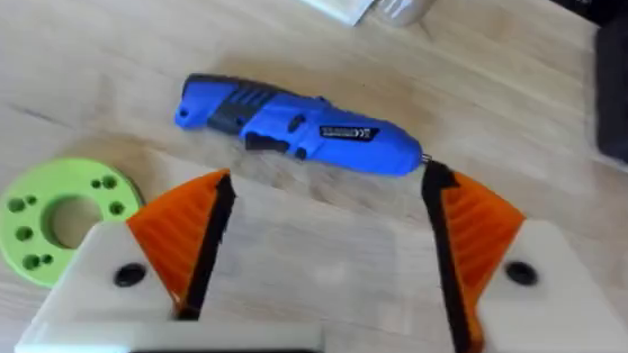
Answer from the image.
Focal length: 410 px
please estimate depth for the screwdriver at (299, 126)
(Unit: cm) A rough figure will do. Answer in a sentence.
I'd say 32 cm.
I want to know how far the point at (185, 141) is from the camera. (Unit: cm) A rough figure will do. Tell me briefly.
Roughly 33 cm.
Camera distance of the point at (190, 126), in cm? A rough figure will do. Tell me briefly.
About 32 cm.
